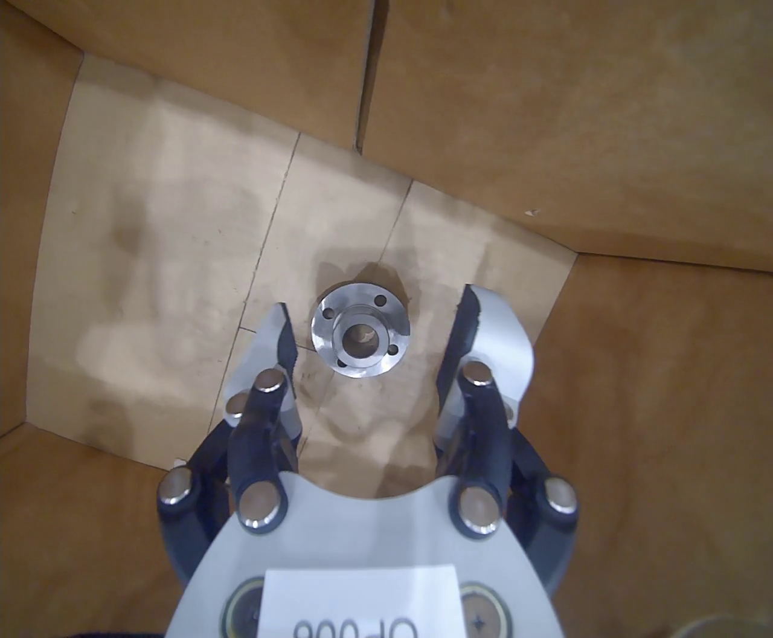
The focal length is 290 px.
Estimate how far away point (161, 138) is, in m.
0.14
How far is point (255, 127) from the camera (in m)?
0.14
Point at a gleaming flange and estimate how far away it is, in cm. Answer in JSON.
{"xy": [361, 336], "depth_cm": 16.6}
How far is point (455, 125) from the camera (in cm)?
7.8
